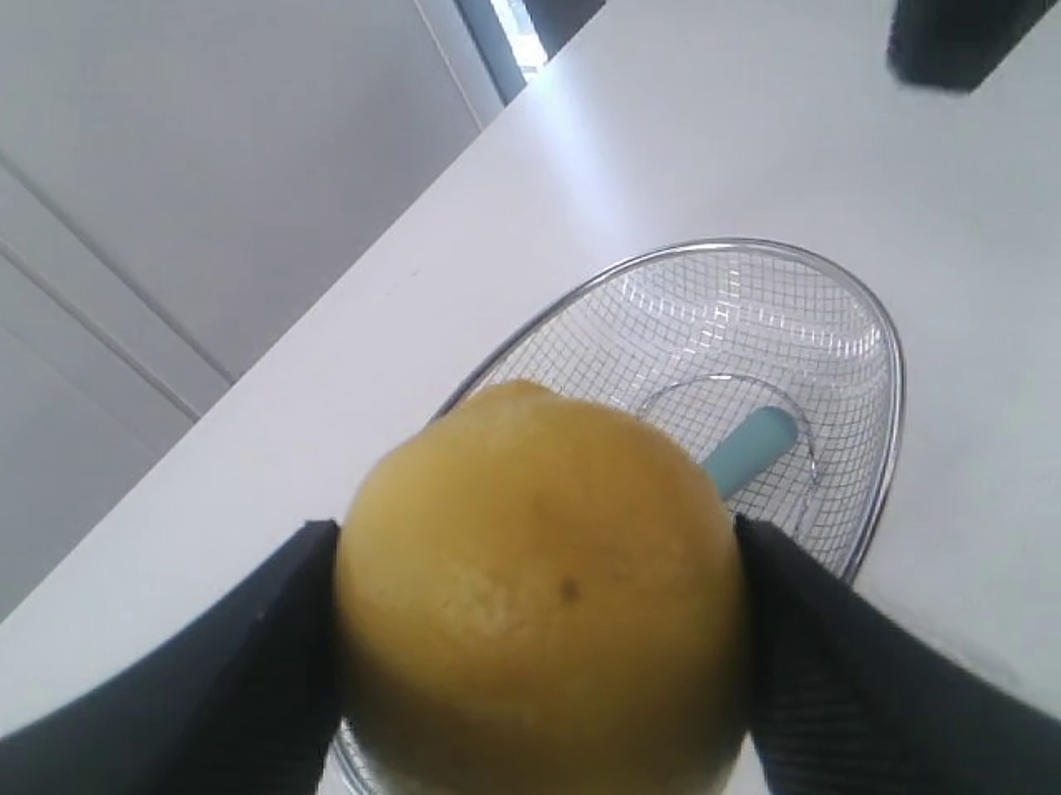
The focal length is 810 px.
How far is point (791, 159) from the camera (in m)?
0.546
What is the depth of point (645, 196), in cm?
59.0
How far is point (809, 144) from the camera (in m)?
0.549
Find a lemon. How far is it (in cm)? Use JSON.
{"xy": [542, 603], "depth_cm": 8.9}
